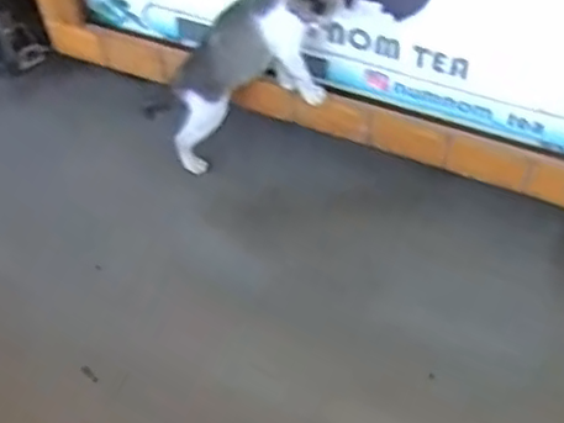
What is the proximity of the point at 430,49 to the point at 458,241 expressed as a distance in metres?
0.356

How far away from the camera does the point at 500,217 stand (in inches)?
51.37

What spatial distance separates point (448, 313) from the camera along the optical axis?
53.02 inches

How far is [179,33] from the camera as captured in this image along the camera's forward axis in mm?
1367

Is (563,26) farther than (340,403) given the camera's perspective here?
No

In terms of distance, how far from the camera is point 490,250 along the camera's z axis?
132.2 cm

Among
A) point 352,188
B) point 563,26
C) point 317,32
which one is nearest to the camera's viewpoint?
point 563,26

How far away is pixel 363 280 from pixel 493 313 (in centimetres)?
23.5

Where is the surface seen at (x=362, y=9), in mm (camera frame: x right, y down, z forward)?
(119, -302, 1151)

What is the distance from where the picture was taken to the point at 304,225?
1.400 meters

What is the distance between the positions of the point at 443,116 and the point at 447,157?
0.067 metres

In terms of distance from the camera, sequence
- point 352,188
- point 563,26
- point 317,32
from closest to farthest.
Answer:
point 563,26 → point 317,32 → point 352,188

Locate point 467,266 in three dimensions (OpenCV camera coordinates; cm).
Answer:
(32.4, 9.8, 134.0)

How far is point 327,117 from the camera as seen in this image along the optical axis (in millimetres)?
1299

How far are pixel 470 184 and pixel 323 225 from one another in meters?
0.269

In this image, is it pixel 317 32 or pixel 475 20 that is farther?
pixel 317 32

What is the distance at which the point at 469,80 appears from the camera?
3.867ft

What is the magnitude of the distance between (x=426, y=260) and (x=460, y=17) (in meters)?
0.450

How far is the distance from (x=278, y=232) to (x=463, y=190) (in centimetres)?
33.7

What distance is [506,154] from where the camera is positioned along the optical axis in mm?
1233

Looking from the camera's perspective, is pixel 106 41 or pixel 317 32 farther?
pixel 106 41

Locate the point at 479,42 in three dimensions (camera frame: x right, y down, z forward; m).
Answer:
(0.286, -0.245, 1.122)

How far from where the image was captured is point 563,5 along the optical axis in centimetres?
103.0
